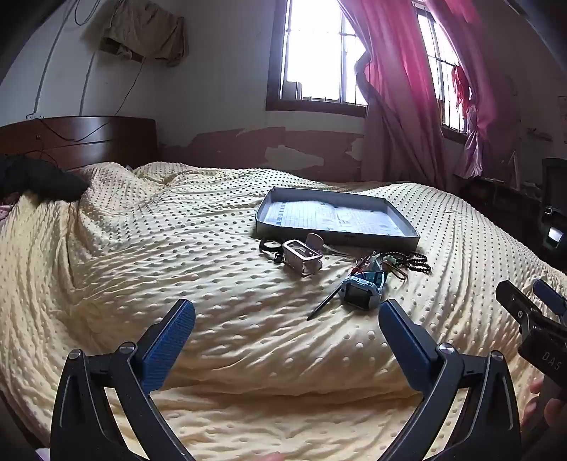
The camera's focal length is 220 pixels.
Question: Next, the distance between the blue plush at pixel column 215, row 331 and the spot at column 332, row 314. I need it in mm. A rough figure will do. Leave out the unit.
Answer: No blue plush in view

Question: The spot at column 389, row 105 to the spot at column 208, row 116, how far? I need it in mm. A rough figure will do. Leave out the unit.
Answer: 1211

Question: Find the distance between the spot at column 221, row 76 and the camera. I need it in mm. A rough figure will do. Leave out the unit.
Answer: 1145

Question: From where this photo was taken, how far away is the thin dark stick? I need it in mm. A rough figure will do. Leave out the unit.
Answer: 267

Question: What's the range from the camera to the bedspread at pixel column 177, row 266? I need it in mm. A rough figure will do. Leave out the unit.
Answer: 282

Question: Compare the depth of the spot at column 237, row 177 and the shallow grey tray. Which is farther?
Answer: spot at column 237, row 177

Question: Locate a blue watch and estimate the distance from the camera (mm).
Answer: column 361, row 289, 263 millimetres

